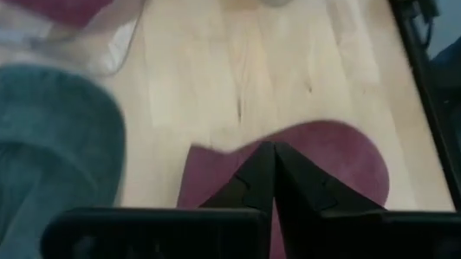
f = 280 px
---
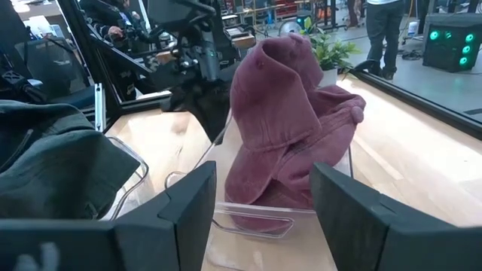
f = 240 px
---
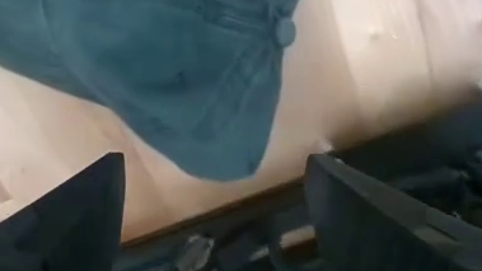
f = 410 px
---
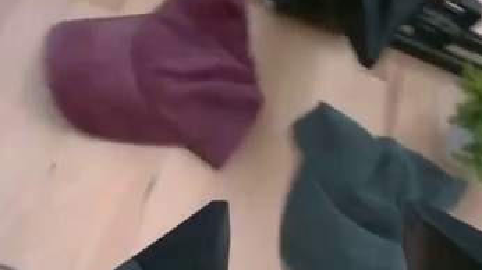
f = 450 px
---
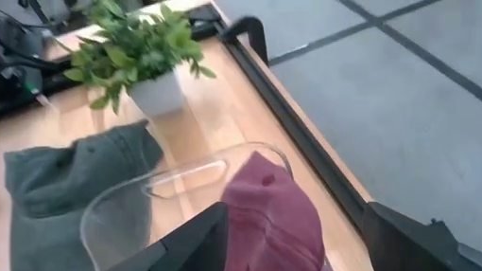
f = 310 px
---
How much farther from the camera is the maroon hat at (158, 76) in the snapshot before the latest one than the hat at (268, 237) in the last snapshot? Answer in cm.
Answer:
25.7 cm
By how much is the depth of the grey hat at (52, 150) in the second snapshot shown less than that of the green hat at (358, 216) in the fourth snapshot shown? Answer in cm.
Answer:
22.9 cm
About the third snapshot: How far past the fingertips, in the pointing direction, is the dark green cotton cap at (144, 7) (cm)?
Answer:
8.3 cm
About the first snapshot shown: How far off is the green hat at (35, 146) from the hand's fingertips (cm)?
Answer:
22.9 cm
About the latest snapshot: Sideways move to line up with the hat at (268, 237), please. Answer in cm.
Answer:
left by 0.8 cm
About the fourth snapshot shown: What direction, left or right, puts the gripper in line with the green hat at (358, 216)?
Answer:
right
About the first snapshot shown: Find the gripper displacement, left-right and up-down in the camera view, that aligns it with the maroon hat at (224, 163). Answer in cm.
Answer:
left by 3.2 cm, down by 10.0 cm
